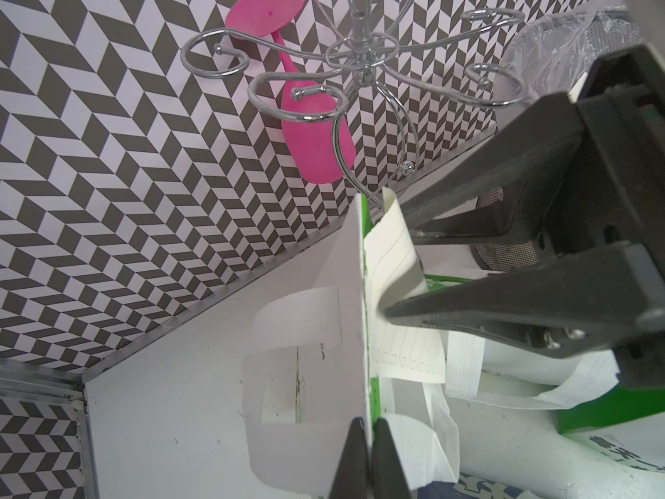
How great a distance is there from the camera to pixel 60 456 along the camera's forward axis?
422mm

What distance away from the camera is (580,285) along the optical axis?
0.071 m

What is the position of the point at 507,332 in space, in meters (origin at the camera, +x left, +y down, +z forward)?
(-0.068, 0.030, 0.101)

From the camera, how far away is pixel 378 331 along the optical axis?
4.68 inches

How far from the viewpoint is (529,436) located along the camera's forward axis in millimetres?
330

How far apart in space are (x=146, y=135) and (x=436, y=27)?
1.405ft

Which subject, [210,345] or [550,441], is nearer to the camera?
[550,441]

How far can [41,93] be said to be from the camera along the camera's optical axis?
0.960ft

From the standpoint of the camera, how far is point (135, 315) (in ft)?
1.634

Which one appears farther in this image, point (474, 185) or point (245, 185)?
point (245, 185)

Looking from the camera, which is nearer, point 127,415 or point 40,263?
point 40,263

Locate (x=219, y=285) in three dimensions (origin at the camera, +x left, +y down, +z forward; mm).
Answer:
(212, 68, 548)

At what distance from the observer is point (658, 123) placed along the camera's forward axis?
0.253 ft

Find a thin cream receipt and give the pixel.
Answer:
[410, 350]

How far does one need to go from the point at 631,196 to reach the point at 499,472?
0.388m

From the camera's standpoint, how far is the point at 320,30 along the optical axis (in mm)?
370

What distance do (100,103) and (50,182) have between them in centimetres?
10.1

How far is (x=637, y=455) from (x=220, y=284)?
2.056ft
